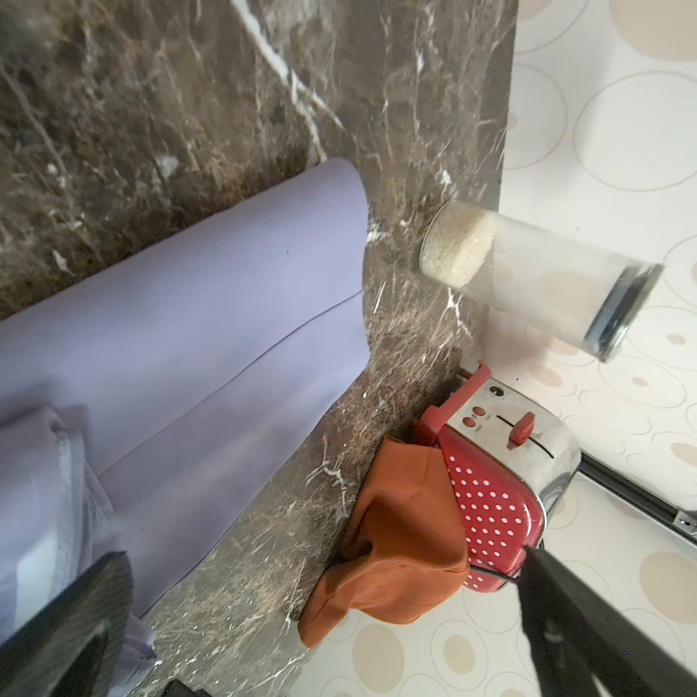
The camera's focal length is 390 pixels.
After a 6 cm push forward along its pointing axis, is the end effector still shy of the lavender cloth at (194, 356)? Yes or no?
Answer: yes
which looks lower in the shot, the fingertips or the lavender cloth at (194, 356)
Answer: the fingertips
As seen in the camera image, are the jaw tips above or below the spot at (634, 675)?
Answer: above
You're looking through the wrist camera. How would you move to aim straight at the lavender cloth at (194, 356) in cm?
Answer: left 5.6 cm, then up 0.7 cm
